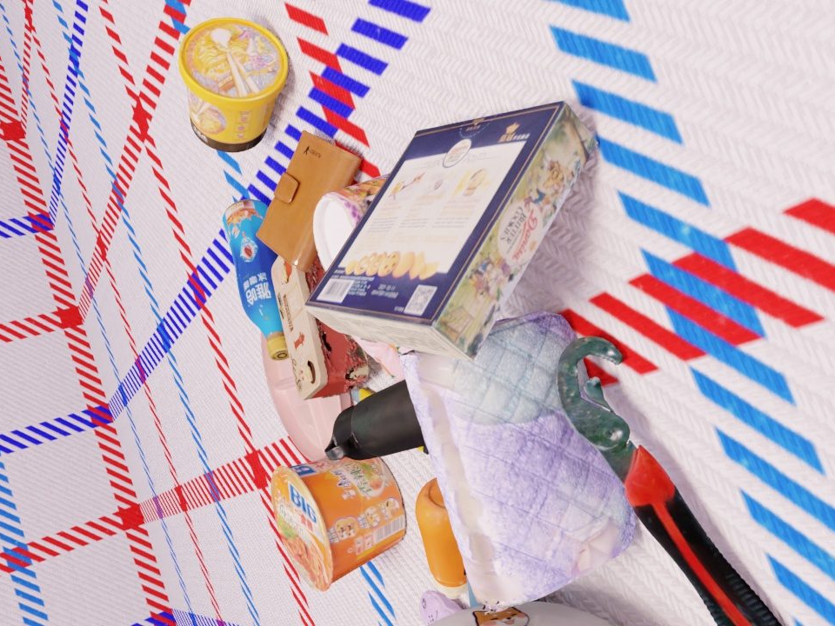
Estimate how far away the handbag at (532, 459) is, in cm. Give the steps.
Opposite edges: (495, 323), (578, 578)
Physical size parallel to the image plane ≈ 19.8 cm
Apparent size = √((578 − 495)² + (578 − 323)²) = 268 px
Focal length ≈ 800 px
Depth = focal length × physical size ÷ apparent size = 800 × 19.8 ÷ 268 = 59.1 cm
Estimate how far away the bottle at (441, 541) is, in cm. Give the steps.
Opposite edges: (428, 482), (465, 602)
Physical size parallel to the image plane ≈ 12.5 cm
Apparent size = √((465 − 428)² + (602 − 482)²) = 126 px
Depth = focal length × physical size ÷ apparent size = 800 × 12.5 ÷ 126 = 79.4 cm
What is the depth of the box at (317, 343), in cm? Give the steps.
Opposite edges: (278, 256), (312, 398)
Physical size parallel to the image plane ≈ 16.5 cm
Apparent size = √((312 − 278)² + (398 − 256)²) = 146 px
Depth = focal length × physical size ÷ apparent size = 800 × 16.5 ÷ 146 = 90.4 cm
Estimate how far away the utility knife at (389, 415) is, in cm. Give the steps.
Opposite edges: (352, 420), (418, 420)
Physical size parallel to the image plane ≈ 7.2 cm
Apparent size = 418 − 352 = 66 px
Depth = focal length × physical size ÷ apparent size = 800 × 7.2 ÷ 66 = 87.3 cm
